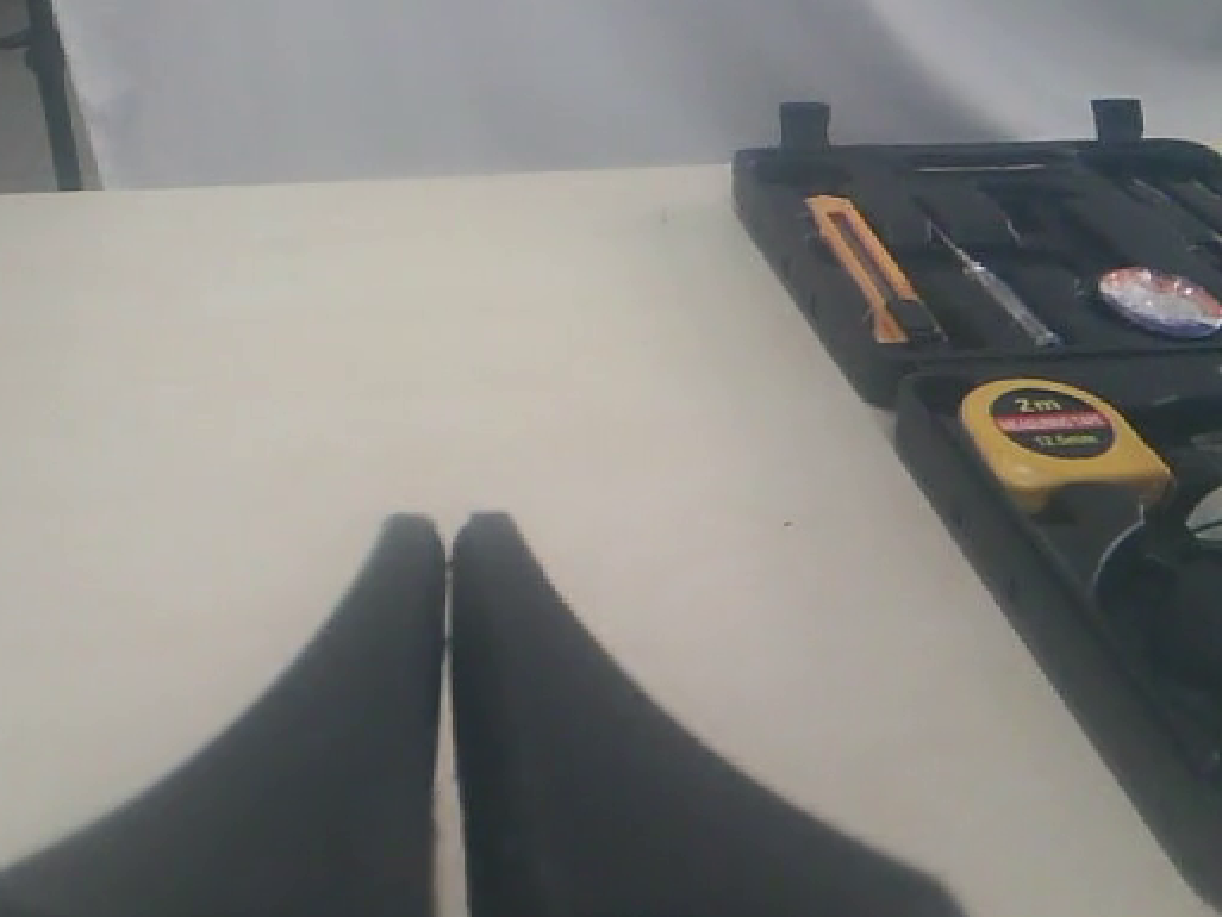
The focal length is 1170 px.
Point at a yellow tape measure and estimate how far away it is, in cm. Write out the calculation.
Location: (1044, 434)
Edge pixels: (977, 449), (1139, 437)
Size in the image = √((1139 - 977)² + (449 - 437)²) = 162 px
Actual size ≈ 5.5 cm
Depth = focal length · actual size / size in the image = 1170 · 5.5 / 162 = 39.7 cm
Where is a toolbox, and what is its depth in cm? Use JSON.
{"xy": [1001, 291], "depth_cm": 51.6}
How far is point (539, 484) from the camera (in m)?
0.435
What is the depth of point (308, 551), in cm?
40.2
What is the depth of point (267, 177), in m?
0.870
